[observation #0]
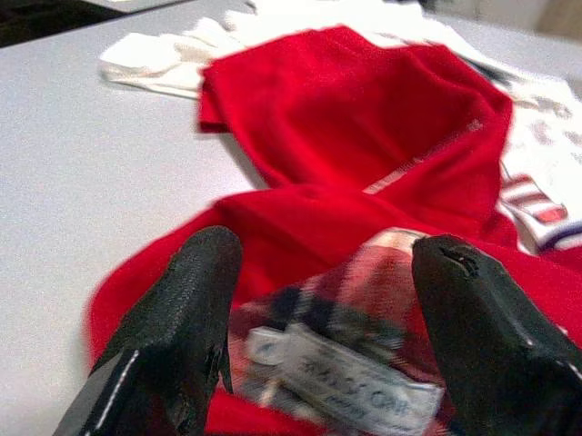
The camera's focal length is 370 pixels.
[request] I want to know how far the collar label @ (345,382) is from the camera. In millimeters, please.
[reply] Somewhere near 113 millimetres.
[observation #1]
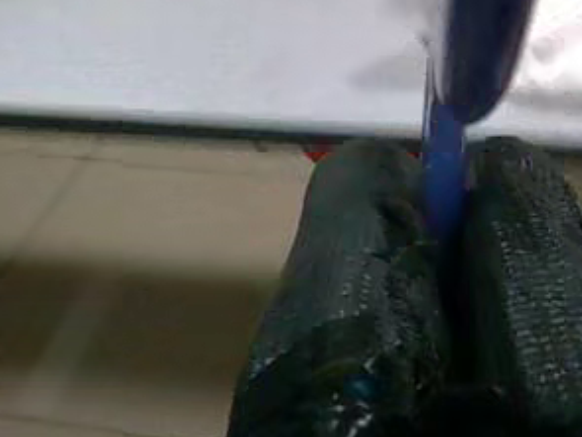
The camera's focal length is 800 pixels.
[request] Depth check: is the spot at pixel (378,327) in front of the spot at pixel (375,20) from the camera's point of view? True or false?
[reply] true
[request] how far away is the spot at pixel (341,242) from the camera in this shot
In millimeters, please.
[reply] Looks like 70 millimetres.
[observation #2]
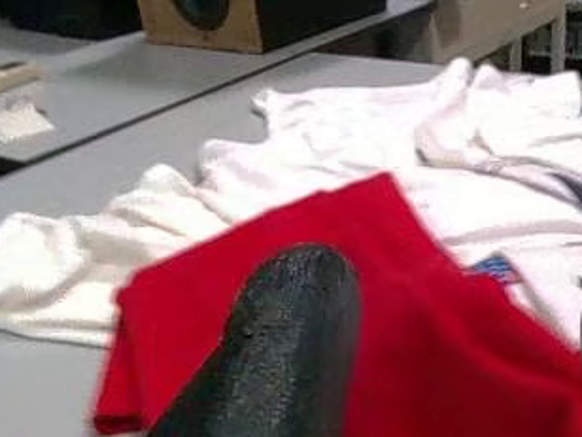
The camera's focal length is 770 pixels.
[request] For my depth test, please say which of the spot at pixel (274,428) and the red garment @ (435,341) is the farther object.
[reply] That's the red garment @ (435,341).
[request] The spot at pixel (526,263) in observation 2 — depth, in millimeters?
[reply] I'd estimate 351 millimetres.
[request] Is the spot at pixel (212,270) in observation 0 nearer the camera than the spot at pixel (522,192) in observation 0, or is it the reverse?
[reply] I'd say the spot at pixel (212,270) in observation 0.
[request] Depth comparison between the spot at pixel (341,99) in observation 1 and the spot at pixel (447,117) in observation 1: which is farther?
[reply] Looks like the spot at pixel (341,99) in observation 1.
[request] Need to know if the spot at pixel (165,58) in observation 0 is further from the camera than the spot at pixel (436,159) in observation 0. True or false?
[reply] true
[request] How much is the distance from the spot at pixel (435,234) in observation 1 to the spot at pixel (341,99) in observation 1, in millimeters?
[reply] I'd say 321 millimetres.
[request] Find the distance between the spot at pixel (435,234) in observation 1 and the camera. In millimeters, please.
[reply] Its depth is about 79 millimetres.
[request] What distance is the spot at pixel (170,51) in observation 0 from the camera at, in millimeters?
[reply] 417 millimetres.
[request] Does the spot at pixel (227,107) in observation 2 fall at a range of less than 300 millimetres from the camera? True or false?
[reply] false
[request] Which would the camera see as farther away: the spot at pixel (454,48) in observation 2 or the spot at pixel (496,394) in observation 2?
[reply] The spot at pixel (454,48) in observation 2, I'd say.
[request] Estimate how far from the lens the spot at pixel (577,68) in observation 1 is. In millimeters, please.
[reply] About 376 millimetres.
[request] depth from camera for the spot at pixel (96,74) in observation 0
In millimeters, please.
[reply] About 397 millimetres.
